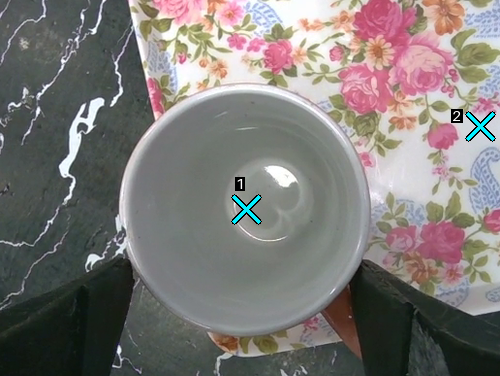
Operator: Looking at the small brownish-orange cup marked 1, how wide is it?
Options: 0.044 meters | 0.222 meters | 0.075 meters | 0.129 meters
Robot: 0.075 meters
